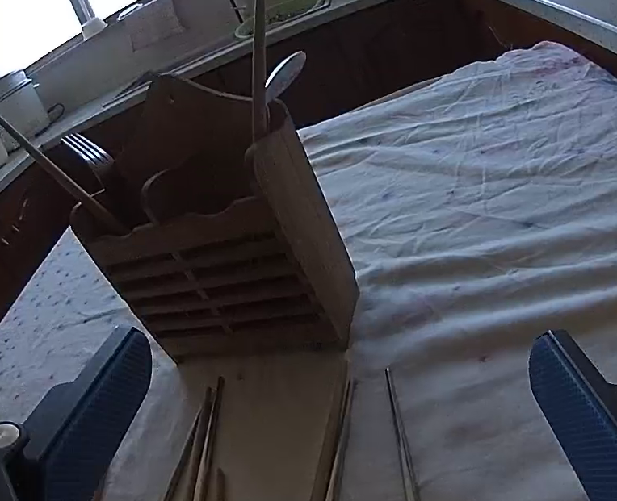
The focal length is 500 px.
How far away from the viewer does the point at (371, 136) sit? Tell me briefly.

The point at (371, 136) has a depth from the camera of 21.1 inches.

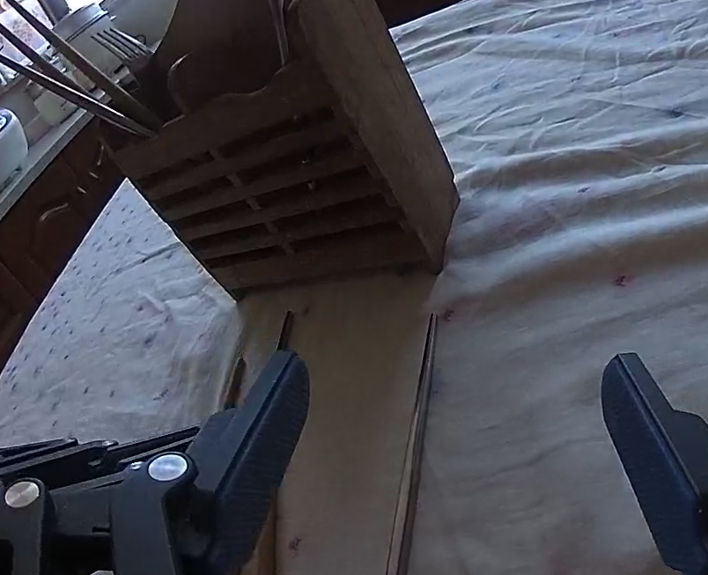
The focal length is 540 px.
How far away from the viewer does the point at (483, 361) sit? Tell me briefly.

The point at (483, 361) has a depth from the camera of 8.1 inches.

